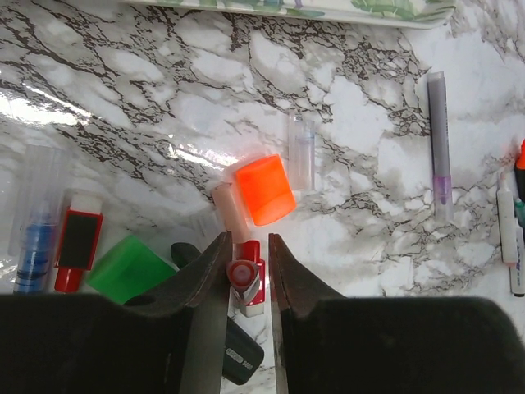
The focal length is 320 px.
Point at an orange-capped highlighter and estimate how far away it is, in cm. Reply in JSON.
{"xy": [263, 184], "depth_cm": 16.6}
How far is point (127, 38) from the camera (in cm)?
13.5
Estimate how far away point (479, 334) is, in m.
0.031
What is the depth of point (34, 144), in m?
0.123
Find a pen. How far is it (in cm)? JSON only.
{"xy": [436, 78], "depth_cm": 23.8}
